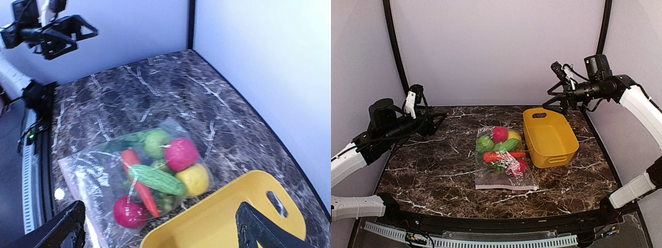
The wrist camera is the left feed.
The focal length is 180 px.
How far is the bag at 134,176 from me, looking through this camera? The distance between the lens and the bag at 134,176 is 351 mm.
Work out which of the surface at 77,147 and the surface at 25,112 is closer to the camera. The surface at 77,147 and the surface at 25,112 differ in depth, and the closer of them is the surface at 77,147.
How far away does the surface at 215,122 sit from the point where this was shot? The z-distance from the camera to the surface at 215,122 is 559 mm.
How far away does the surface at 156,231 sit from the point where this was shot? From where the picture was taken, the surface at 156,231 is about 277 mm away.
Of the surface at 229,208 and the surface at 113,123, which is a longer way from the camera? Seen from the camera, of the surface at 229,208 and the surface at 113,123 the further one is the surface at 113,123.
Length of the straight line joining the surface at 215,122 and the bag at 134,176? The direct distance between the surface at 215,122 and the bag at 134,176 works out to 333 mm.
